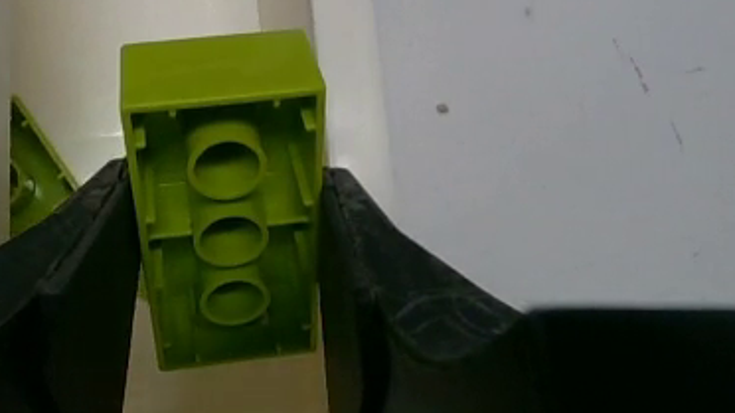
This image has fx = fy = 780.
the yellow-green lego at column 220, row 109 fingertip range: 3 cm
